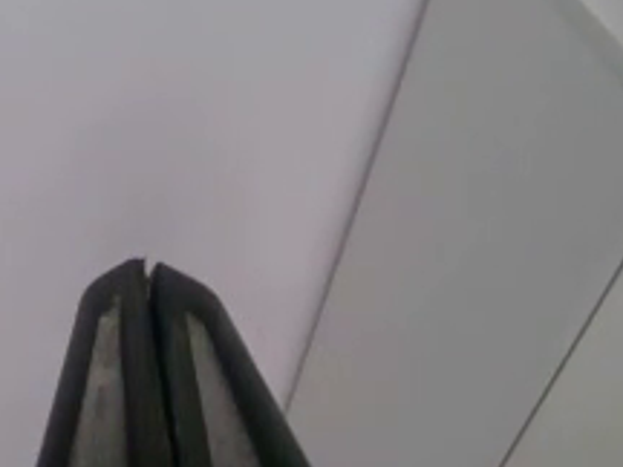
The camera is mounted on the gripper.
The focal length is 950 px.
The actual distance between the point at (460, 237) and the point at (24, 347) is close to 13.8 inches.
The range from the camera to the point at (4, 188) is 23.9 inches.
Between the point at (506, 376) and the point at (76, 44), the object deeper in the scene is the point at (76, 44).
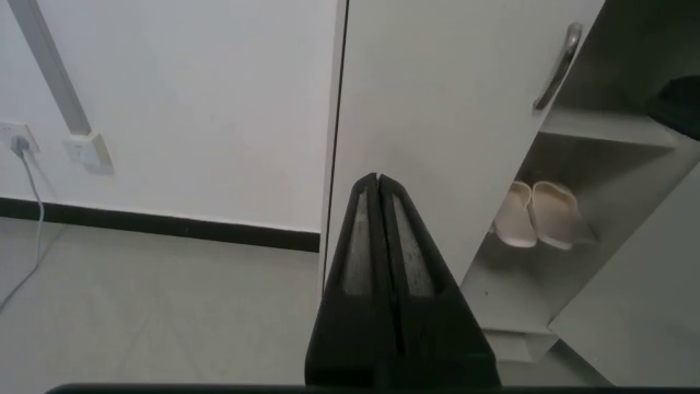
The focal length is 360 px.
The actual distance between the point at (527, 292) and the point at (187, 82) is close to 31.0 inches.
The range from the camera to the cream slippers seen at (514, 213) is 24.2 inches.
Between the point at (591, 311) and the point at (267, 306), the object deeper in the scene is the point at (267, 306).
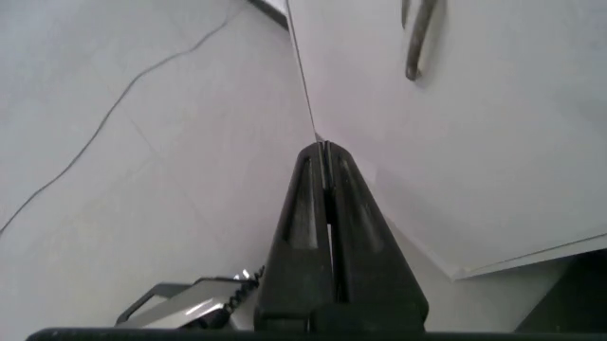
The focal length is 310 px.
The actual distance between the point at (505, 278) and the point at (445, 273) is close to 5.5 inches.
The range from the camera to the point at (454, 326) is 28.2 inches.
